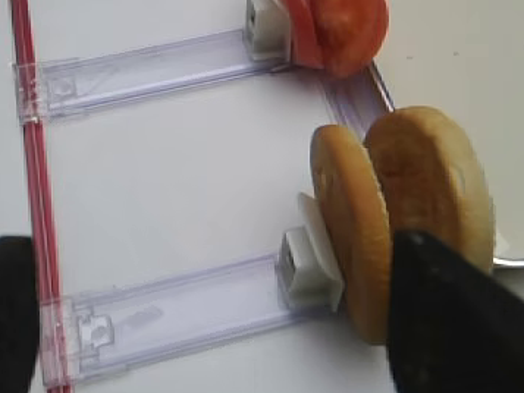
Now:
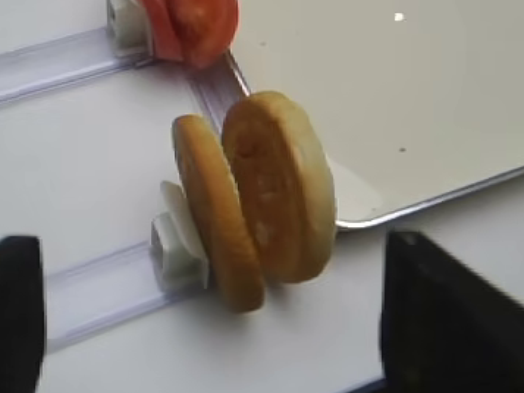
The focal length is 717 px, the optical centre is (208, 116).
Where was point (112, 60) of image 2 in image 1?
[248, 63]
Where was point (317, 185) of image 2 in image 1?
[476, 213]
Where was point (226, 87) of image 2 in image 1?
[367, 100]
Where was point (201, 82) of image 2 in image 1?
[339, 94]
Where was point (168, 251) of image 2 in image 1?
[300, 268]
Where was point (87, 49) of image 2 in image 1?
[223, 50]
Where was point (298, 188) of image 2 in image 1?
[453, 215]
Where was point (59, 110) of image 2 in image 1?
[190, 111]
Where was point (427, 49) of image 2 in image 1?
out of view
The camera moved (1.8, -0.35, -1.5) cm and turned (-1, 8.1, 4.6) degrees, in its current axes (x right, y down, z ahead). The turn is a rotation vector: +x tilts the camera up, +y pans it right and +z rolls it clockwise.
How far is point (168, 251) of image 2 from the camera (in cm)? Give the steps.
Same point in image 1: (300, 268)
Lens distortion: small
With the camera's turn undone = (300, 268) rotated by (1, -8.1, -4.6) degrees = (209, 250)
Parallax in x = 209 - 168 = 41 px
Pixels from centre = 209 - 208 = 1 px
Depth = (focal length * move right - pixels from centre * move ahead) / parallax = (717 * 1.8 - 1 * (-1.5)) / 41 = (1290.6 - (-1.5)) / 41 = 1292.1 / 41 = 31.5 cm
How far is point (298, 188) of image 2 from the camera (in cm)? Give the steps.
Same point in image 1: (453, 215)
Lens distortion: small
With the camera's turn undone = (453, 215) rotated by (1, -8.1, -4.6) degrees = (350, 184)
Parallax in x = 350 - 298 = 52 px
Pixels from centre = 350 - 208 = 142 px
Depth = (focal length * move right - pixels from centre * move ahead) / parallax = (717 * 1.8 - 142 * (-1.5)) / 52 = (1290.6 - (-213)) / 52 = 1503.6 / 52 = 28.9 cm
